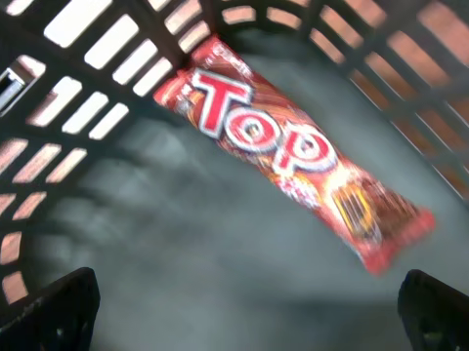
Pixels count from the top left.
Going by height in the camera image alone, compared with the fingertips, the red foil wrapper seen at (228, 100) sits higher.
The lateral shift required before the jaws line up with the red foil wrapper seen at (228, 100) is 1.0 centimetres to the left.
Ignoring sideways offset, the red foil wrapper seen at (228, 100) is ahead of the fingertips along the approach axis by 11.4 centimetres.
